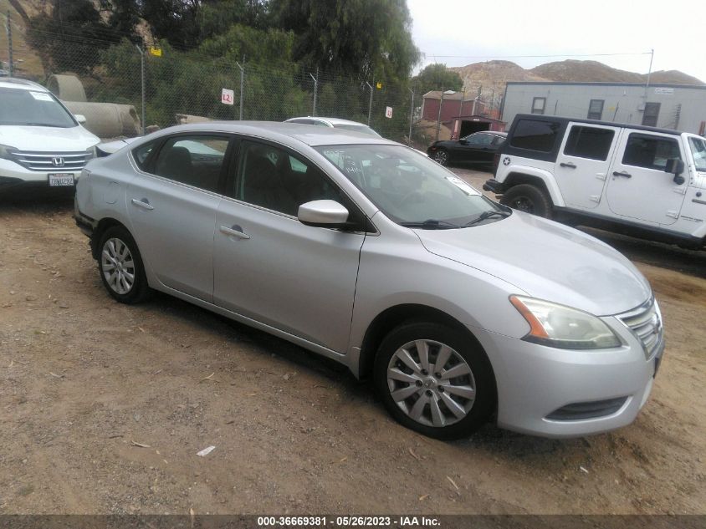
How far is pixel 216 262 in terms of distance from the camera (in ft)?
13.0

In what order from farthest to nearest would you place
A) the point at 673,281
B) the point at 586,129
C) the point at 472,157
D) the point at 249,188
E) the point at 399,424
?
the point at 472,157 > the point at 586,129 > the point at 673,281 > the point at 249,188 > the point at 399,424

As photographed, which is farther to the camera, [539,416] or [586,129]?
[586,129]

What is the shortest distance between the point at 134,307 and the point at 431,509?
316 centimetres

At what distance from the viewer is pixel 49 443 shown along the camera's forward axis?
290 centimetres

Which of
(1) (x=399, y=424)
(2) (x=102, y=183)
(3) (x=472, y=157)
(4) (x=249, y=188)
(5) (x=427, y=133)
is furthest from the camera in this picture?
(5) (x=427, y=133)

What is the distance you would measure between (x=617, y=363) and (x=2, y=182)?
737 centimetres

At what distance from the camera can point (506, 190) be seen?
9478mm

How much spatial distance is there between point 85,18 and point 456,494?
3277 cm

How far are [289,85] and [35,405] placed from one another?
15.6 m

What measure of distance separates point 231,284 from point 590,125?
6.78 meters

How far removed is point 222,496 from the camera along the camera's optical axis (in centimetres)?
260

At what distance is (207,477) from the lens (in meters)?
2.72

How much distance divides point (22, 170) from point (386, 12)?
1944 cm

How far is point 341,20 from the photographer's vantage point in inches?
914

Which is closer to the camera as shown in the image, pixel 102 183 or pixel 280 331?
pixel 280 331

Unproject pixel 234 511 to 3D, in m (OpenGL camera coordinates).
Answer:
(-0.53, -1.10, -2.52)

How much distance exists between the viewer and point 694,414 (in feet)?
12.2

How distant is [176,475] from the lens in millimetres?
2720

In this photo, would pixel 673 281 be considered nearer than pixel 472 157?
Yes

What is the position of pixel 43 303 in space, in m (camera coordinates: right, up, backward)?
(-2.58, -0.33, -4.72)

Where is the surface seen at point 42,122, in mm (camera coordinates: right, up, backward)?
(-4584, 2097, -8372)

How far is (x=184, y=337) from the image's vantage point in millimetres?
4296
